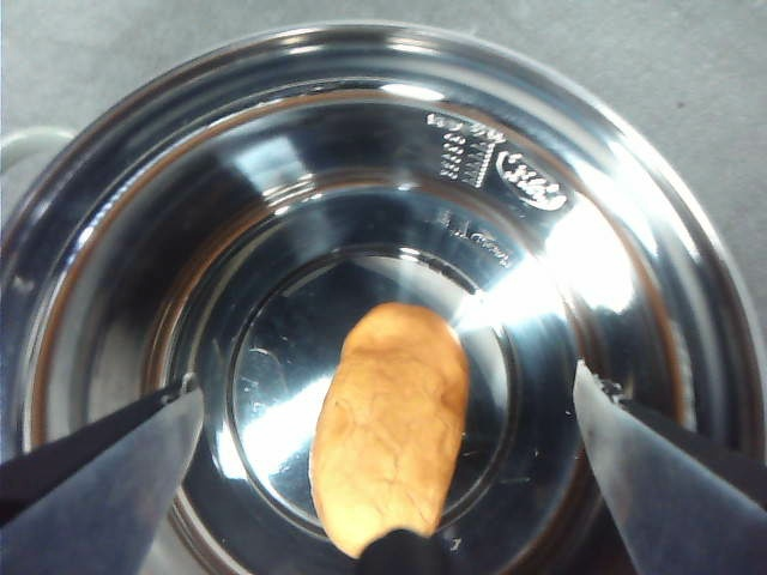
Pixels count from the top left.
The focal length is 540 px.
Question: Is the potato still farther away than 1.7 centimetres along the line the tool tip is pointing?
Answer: yes

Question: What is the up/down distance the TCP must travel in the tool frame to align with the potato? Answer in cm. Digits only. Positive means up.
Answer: -3.5

